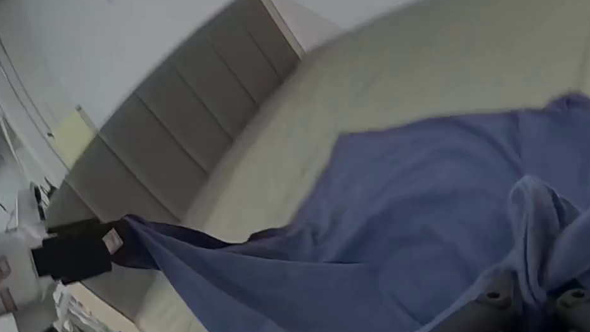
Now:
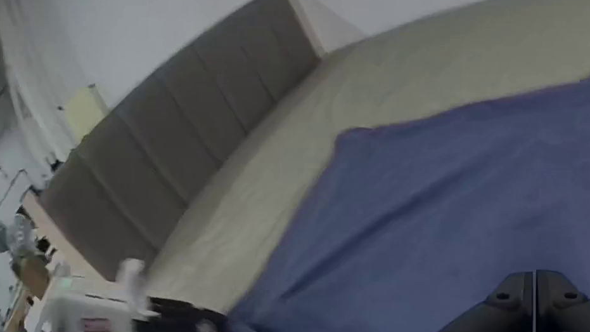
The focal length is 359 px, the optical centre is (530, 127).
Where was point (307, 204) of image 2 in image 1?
[292, 213]
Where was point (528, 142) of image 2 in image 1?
[509, 134]
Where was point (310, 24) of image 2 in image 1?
[286, 24]
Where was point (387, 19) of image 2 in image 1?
[363, 13]
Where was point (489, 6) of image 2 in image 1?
out of view
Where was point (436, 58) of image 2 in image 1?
[413, 50]
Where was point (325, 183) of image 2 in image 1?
[309, 190]
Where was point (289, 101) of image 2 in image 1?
[271, 105]
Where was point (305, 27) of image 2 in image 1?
[282, 28]
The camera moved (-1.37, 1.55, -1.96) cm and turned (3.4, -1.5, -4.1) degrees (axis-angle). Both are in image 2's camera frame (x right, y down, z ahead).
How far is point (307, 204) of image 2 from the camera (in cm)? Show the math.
In image 1: (292, 213)
Lens distortion: too large to triangulate
Depth by eye ≈ 51.9 cm
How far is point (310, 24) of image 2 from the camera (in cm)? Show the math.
In image 1: (286, 24)
Lens distortion: too large to triangulate
Depth by eye ≈ 124.6 cm
